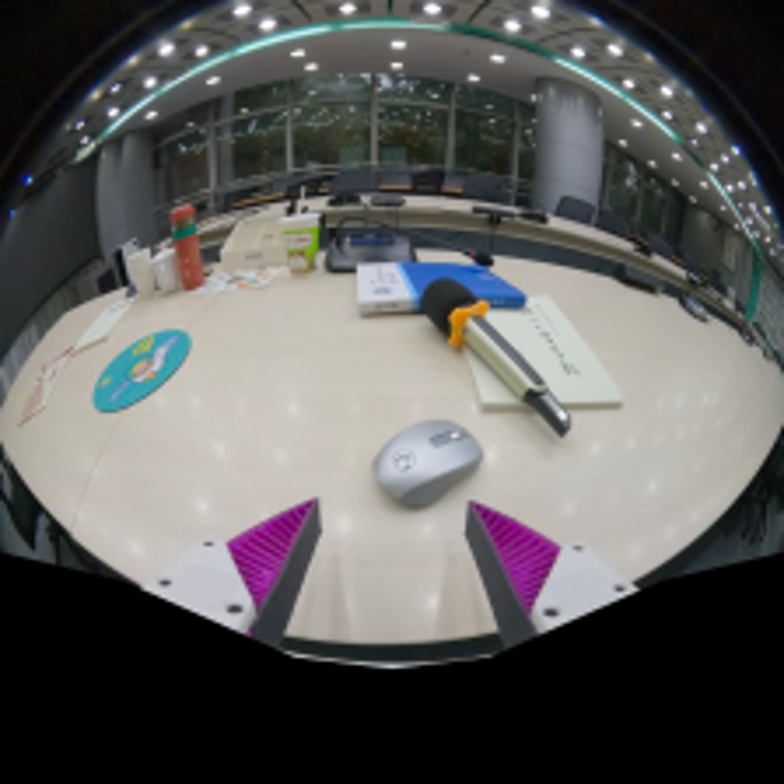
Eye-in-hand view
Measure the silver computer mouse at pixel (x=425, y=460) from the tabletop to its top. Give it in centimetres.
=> ~3.3 centimetres
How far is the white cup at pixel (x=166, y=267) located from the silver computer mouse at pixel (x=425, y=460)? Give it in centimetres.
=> ~77.3 centimetres
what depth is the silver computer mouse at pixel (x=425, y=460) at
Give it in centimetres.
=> ~23.7 centimetres
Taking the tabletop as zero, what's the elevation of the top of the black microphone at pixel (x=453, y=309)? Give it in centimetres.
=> ~7.1 centimetres
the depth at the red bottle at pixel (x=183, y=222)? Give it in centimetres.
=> ~51.0 centimetres
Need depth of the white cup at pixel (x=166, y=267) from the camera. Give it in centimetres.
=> ~56.3 centimetres
